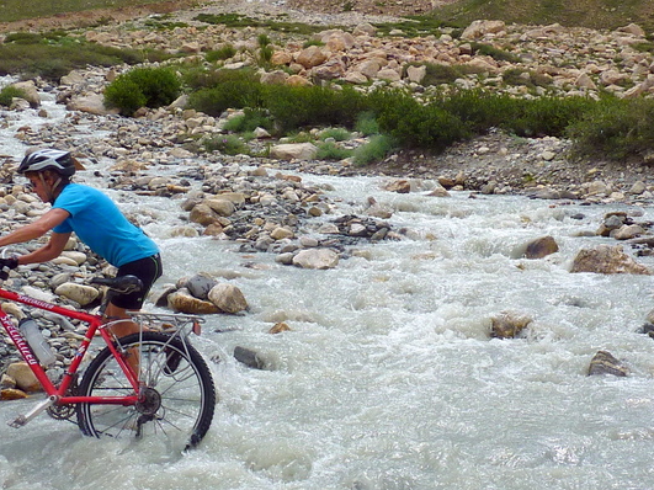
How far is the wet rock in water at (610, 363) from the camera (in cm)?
645.7
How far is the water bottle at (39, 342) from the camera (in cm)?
540.6
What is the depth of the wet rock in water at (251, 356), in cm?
688.7
